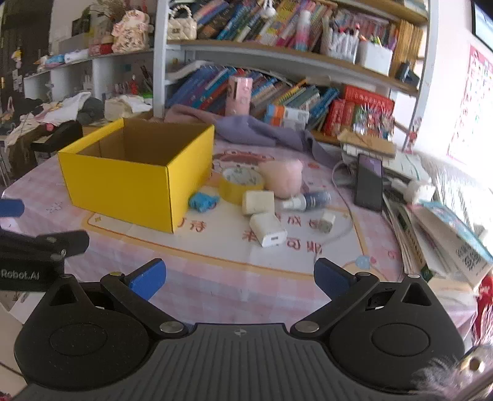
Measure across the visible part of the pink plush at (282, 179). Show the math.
Real span: about 7.6 cm
Opposite edges: (264, 180), (302, 178)
Apparent span = sqrt((302 - 264)^2 + (180 - 178)^2) = 38 px
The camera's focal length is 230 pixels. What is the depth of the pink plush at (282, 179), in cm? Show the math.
Depth = focal length * real span / apparent span = 230 * 7.6 / 38 = 46.0 cm
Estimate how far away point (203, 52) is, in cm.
86.7
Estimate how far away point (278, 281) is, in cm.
30.3
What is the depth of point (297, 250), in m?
0.35
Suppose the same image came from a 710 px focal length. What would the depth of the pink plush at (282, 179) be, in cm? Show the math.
Depth = focal length * real span / apparent span = 710 * 7.6 / 38 = 142.0 cm
